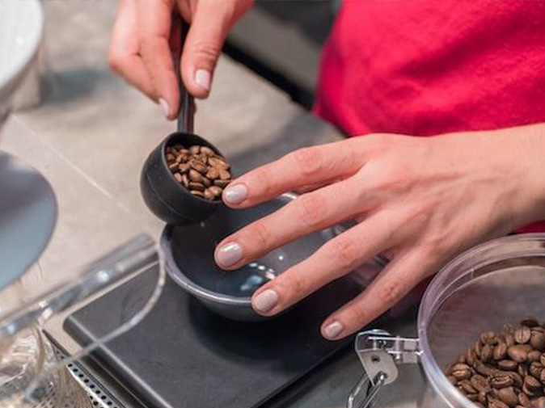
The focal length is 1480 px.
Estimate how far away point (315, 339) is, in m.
0.830
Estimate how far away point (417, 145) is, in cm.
82.9
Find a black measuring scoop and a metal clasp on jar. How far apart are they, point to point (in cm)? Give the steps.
Black measuring scoop: pixel (158, 171), depth ≈ 81.2 cm
Metal clasp on jar: pixel (378, 368), depth ≈ 75.0 cm
Offset in the image plane ≈ 15.4 cm
Depth offset = 81.2 - 75.0 = 6.2 cm
Total distance = √(offset in the image plane² + depth offset²) = √(15.4² + 6.2²) = 16.6 cm
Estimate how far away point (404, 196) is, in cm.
81.1
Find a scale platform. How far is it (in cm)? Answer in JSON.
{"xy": [210, 358], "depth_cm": 81.8}
